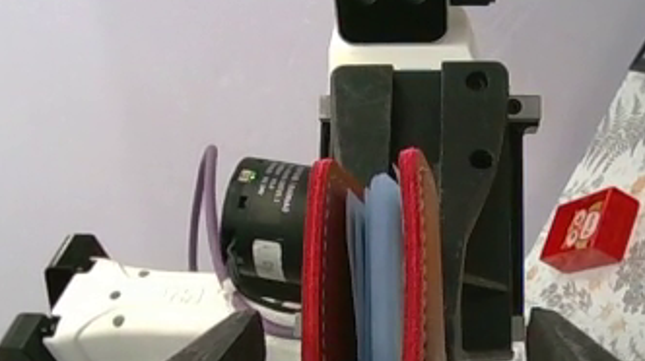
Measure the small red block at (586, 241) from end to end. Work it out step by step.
Real size: about 8.3 cm
Edge pixels: (576, 271), (605, 191)
Apparent size = sqrt((605 - 576)^2 + (271 - 191)^2) = 85 px
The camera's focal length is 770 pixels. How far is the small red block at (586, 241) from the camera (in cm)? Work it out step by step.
Distance = focal length * real size / apparent size = 770 * 8.3 / 85 = 75.2 cm
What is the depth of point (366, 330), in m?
0.136
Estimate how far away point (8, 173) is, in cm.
79.9
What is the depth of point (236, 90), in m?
0.830
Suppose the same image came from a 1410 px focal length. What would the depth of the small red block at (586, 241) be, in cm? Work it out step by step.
Distance = focal length * real size / apparent size = 1410 * 8.3 / 85 = 137.7 cm
